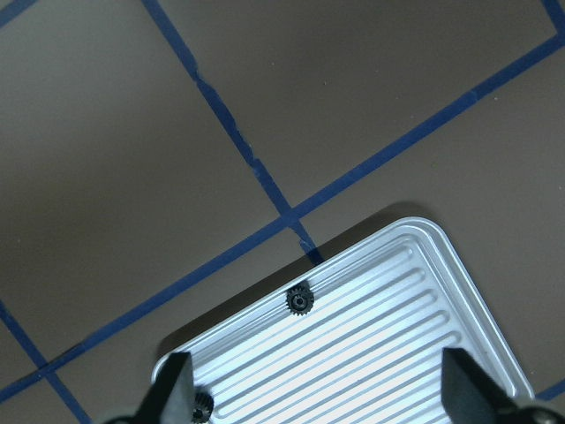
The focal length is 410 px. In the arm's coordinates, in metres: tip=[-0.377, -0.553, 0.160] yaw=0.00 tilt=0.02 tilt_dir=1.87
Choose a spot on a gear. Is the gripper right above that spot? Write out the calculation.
Gear: at (298, 296)
Where the gripper would land: (301, 266)
Gap right in the picture: about -0.003 m
Gap up in the picture: about -0.021 m
Picture right, in the arm's axes = (cos(yaw), sin(yaw)) = (cos(0.00), sin(0.00)) = (1.000, 0.000)
Picture up, in the arm's axes = (-sin(yaw), cos(yaw)) = (0.000, 1.000)
Move = gap right * picture right + gap up * picture up = -0.003 * (1.000, 0.000) + (-0.021) * (0.000, 1.000) = (-0.003, -0.021) m
Target = tip + move = (-0.377, -0.553) + (-0.003, -0.021) = (-0.380, -0.574) m
Length of the move = sqrt((-0.003)^2 + (-0.021)^2) = 0.021 m
Lined up (within 0.02 m)? 0.021 >= 0.02, so no
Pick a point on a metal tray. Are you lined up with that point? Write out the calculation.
Metal tray: at (397, 296)
Where the gripper would land: (301, 266)
Gap right in the picture: about 0.075 m
Gap up in the picture: about -0.024 m
Picture right, in the arm's axes = (cos(yaw), sin(yaw)) = (cos(0.00), sin(0.00)) = (1.000, 0.000)
Picture up, in the arm's axes = (-sin(yaw), cos(yaw)) = (0.000, 1.000)
Move = gap right * picture right + gap up * picture up = 0.075 * (1.000, 0.000) + (-0.024) * (0.000, 1.000) = (0.075, -0.024) m
Target = tip + move = (-0.377, -0.553) + (0.075, -0.024) = (-0.302, -0.577) m
Length of the move = sqrt(0.075^2 + (-0.024)^2) = 0.079 m
Lined up (within 0.02 m)? 0.079 >= 0.02, so no
